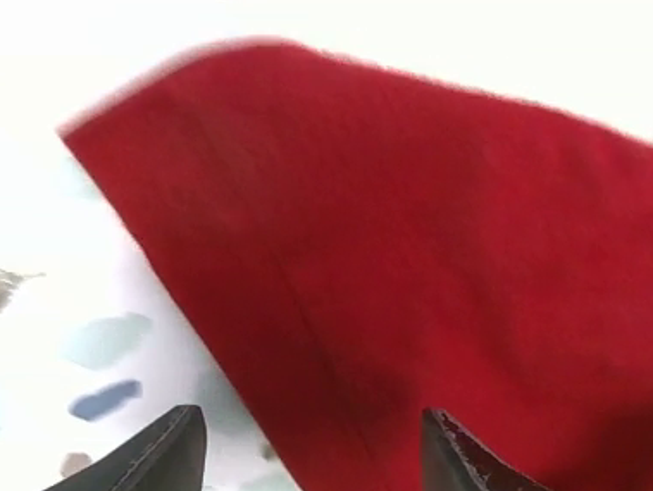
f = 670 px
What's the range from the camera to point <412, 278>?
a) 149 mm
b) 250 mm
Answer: a
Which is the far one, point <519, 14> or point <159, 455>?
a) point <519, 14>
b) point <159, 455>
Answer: a
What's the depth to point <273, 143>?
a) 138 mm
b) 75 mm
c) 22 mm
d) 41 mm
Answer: a
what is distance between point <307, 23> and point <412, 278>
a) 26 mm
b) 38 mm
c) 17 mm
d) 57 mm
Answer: d
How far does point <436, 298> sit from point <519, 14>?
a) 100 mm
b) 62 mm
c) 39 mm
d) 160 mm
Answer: b
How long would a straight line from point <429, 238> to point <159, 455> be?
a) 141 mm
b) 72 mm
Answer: b
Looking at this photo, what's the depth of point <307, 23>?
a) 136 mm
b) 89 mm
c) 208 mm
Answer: a
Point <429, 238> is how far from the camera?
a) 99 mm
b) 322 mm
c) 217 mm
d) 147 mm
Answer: d
